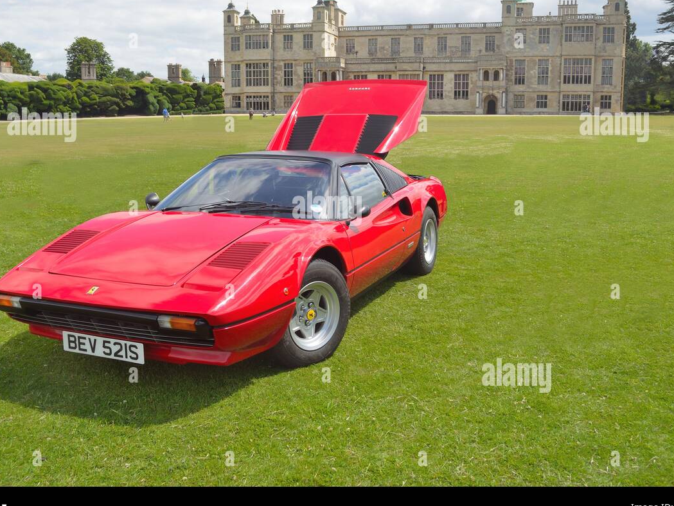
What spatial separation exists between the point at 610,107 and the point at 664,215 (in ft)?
241

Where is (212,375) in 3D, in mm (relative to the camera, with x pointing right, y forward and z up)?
(-938, 4641, -923)

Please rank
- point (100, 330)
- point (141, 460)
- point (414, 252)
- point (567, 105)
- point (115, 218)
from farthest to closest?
1. point (567, 105)
2. point (414, 252)
3. point (115, 218)
4. point (100, 330)
5. point (141, 460)

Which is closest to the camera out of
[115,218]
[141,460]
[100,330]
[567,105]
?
[141,460]

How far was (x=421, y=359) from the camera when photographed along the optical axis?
4.97m

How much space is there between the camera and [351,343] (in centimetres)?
533

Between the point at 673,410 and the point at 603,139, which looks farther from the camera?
the point at 603,139

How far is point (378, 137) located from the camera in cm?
866

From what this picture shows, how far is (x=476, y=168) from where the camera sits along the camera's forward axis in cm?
1694

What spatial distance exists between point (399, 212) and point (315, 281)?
213 cm

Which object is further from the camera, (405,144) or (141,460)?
(405,144)

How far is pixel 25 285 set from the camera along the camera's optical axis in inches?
175

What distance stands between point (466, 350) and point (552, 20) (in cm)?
8145

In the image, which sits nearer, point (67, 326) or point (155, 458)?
point (155, 458)

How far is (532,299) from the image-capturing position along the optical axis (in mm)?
6520

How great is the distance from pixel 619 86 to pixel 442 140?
60362 mm

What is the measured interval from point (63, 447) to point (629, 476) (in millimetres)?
3197

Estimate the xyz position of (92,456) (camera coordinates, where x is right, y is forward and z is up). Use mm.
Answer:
(-1400, 3525, -1164)

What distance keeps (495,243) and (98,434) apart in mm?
6571

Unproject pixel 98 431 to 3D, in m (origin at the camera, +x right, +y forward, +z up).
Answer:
(-1.47, 3.79, -1.10)

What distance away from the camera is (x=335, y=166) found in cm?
586

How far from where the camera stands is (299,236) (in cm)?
471
